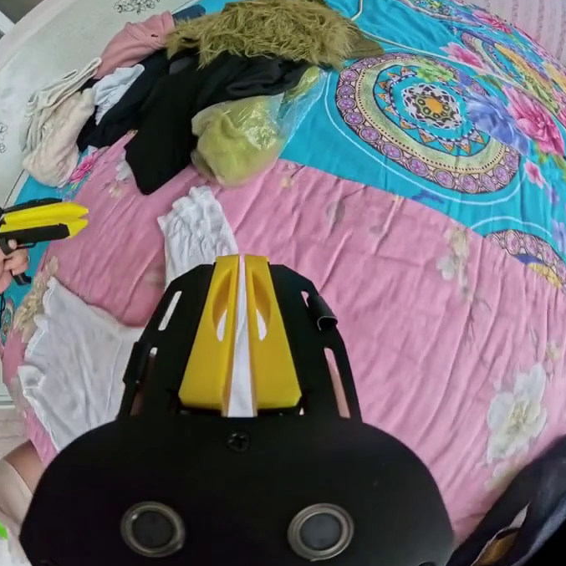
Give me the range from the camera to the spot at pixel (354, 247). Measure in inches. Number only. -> 10.1
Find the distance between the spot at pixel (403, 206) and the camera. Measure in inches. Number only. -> 10.0
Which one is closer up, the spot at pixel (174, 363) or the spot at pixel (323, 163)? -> spot at pixel (174, 363)
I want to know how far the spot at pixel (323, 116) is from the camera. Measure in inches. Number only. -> 11.7
